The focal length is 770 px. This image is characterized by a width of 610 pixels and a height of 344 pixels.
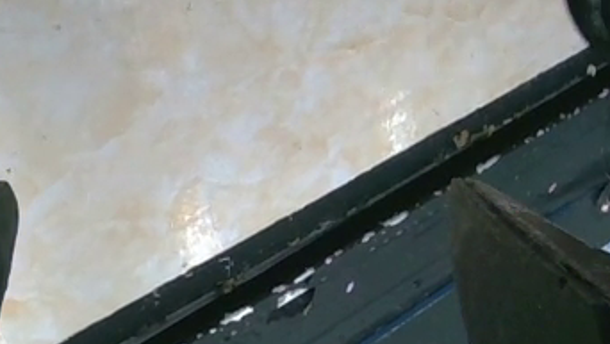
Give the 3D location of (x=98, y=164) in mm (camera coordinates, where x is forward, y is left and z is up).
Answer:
(271, 74, 3)

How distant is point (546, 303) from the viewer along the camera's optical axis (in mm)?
107

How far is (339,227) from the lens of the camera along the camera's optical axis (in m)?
0.37

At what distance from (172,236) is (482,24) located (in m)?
0.18

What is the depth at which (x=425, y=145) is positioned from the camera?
38.0 centimetres

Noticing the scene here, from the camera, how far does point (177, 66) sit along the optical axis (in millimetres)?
274

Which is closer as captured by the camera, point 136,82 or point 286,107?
point 136,82

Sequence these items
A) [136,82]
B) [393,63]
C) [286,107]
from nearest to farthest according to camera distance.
[136,82]
[286,107]
[393,63]

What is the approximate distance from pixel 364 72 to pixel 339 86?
0.01 m

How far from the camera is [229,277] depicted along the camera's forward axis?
0.34 metres

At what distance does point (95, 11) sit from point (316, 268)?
0.17 metres

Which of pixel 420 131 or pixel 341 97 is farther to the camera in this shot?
pixel 420 131

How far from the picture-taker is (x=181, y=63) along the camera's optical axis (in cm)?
27.4

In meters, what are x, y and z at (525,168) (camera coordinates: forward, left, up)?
(0.436, -0.119, 0.003)

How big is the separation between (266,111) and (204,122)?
1.14 inches

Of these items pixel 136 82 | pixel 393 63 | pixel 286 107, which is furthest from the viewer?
pixel 393 63

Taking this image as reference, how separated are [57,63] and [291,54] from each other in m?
0.10

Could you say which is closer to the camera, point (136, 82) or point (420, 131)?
point (136, 82)

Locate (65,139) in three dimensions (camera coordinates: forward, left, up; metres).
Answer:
(0.259, 0.083, 0.011)

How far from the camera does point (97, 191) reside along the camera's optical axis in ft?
0.90

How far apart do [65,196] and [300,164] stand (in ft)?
0.34

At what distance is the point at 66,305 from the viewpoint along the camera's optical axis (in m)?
0.29

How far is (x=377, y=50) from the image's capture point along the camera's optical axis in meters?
0.33
